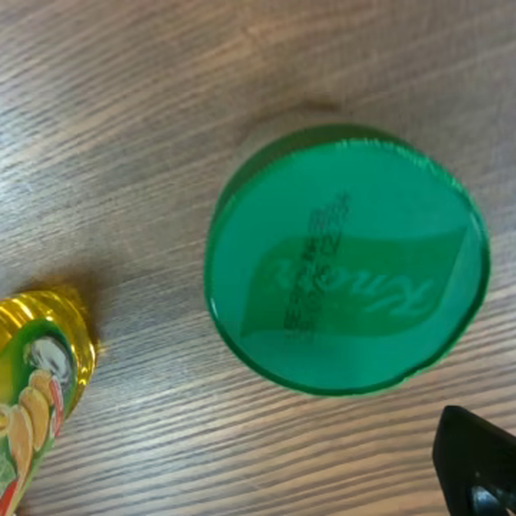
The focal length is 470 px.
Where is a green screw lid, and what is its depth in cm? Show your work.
Position in the image: (347, 252)
Edges: (266, 376), (416, 150)
Size in pixels = √((416 − 266)² + (376 − 150)²) = 271 px
Actual size ≈ 6.5 cm
Distance = focal length × actual size ÷ size in pixels = 470 × 6.5 ÷ 271 = 11.3 cm
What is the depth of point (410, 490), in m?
0.238
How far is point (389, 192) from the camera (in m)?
0.100
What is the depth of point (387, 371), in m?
0.117
